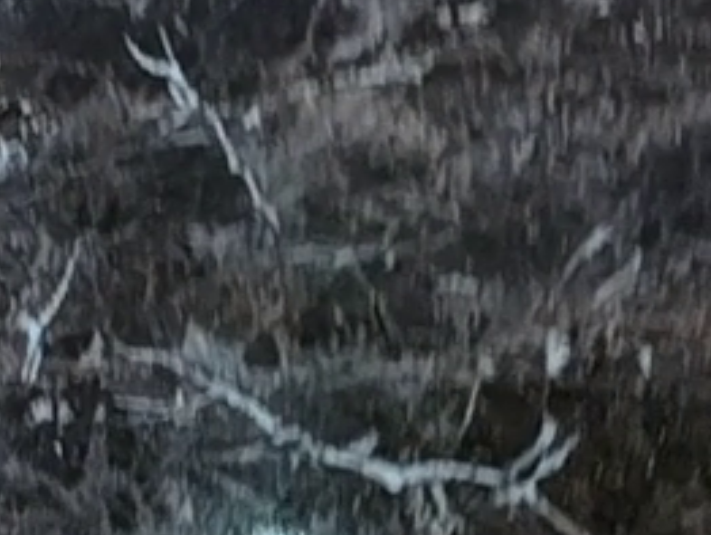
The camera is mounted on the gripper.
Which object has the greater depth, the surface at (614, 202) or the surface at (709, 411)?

surface at (614, 202)

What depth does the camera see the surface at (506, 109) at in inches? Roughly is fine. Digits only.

15

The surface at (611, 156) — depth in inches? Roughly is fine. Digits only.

13

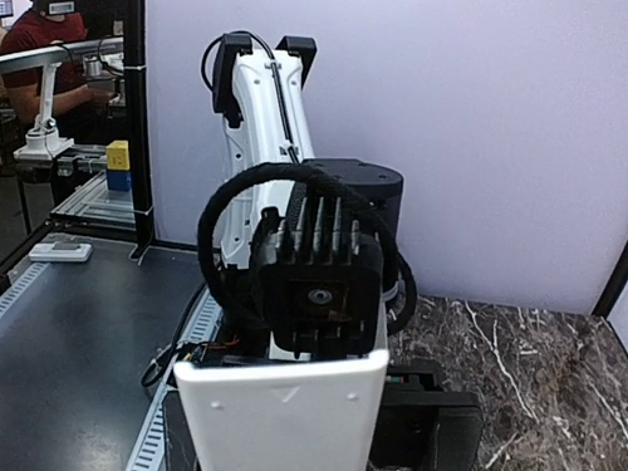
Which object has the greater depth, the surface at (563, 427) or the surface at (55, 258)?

surface at (55, 258)

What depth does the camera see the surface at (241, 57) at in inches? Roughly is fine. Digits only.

15

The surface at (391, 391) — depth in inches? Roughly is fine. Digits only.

6

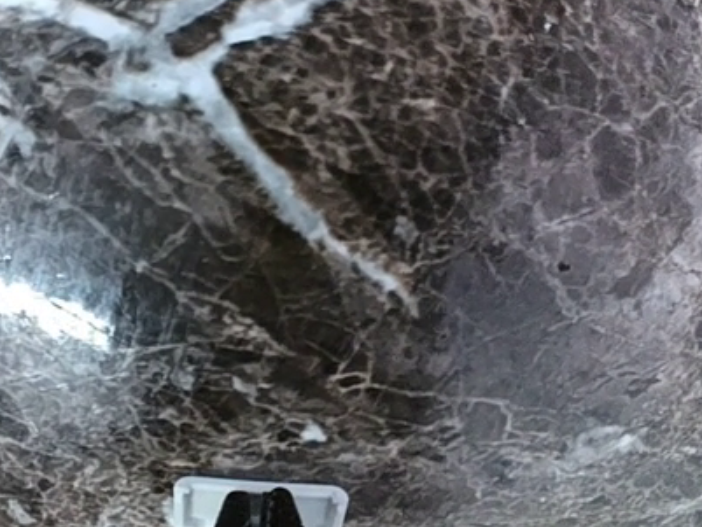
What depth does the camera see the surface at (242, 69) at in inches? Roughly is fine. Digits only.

3

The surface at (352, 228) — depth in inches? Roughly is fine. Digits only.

3

